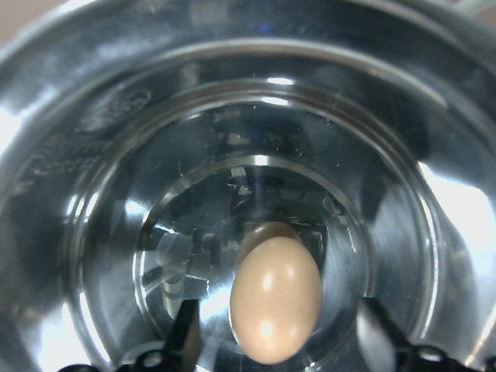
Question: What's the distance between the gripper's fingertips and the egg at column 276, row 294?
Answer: Approximately 1.4 cm.

